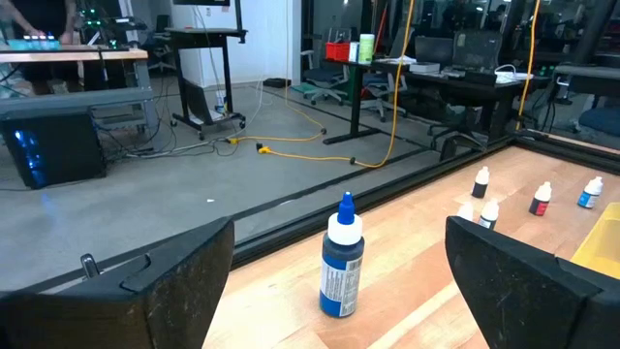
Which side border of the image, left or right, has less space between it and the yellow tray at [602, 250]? right
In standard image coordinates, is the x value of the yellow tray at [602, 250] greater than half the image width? yes
